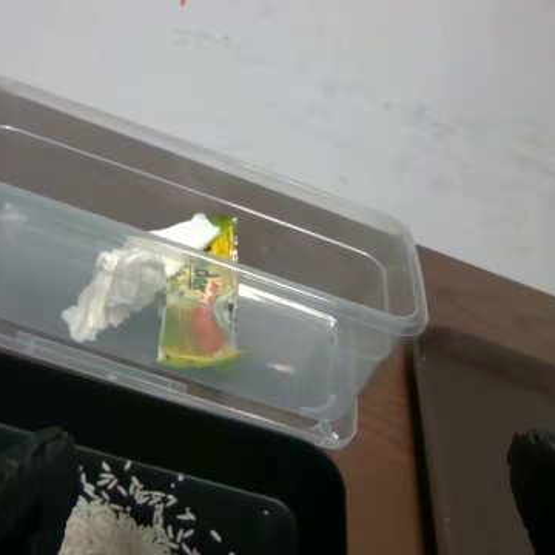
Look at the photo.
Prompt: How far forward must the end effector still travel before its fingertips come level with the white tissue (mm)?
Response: 167 millimetres

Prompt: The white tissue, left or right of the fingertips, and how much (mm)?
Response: 84 millimetres to the left

